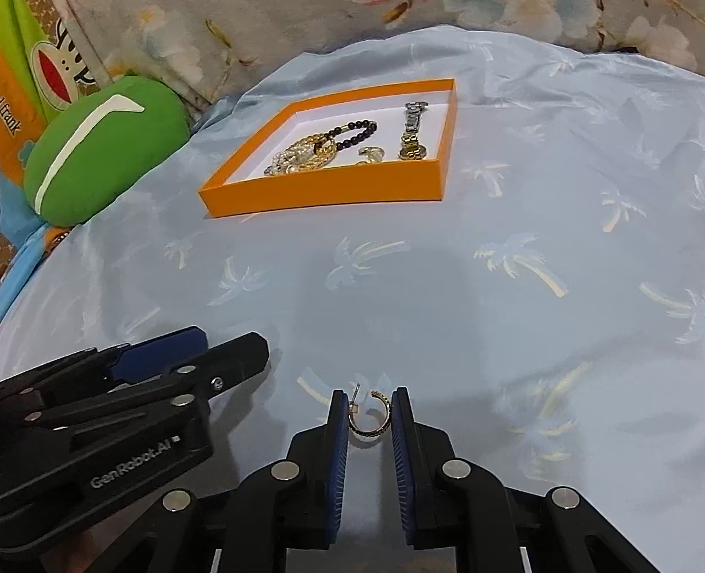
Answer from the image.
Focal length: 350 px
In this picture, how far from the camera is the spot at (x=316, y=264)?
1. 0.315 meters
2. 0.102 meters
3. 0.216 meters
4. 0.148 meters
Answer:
3
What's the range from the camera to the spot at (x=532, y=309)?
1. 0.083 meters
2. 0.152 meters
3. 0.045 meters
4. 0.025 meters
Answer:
2
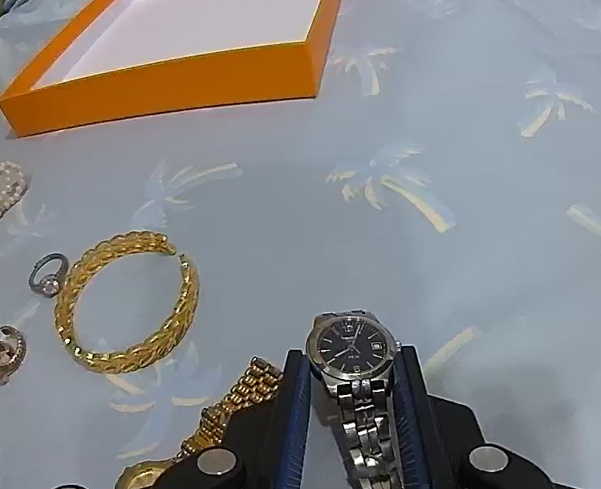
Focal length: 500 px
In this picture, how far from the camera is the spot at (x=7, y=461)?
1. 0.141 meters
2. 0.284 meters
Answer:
1
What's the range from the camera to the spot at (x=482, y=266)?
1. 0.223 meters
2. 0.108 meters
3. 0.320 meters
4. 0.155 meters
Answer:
4
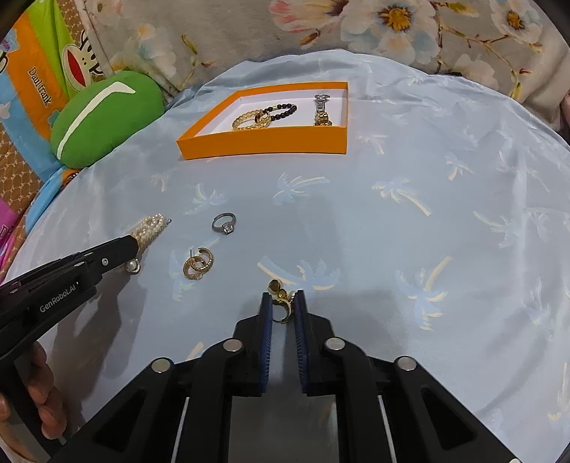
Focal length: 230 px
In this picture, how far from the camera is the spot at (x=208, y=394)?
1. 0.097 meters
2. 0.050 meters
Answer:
2
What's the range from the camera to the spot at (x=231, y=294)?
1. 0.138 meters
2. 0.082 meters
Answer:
1
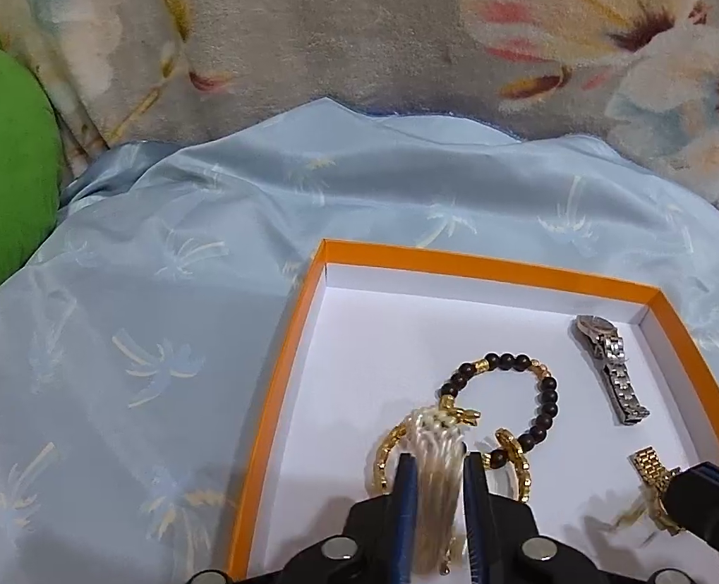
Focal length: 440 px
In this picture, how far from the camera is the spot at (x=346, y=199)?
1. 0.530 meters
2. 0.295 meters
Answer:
2
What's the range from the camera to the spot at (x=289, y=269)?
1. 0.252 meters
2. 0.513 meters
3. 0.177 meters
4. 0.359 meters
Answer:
1
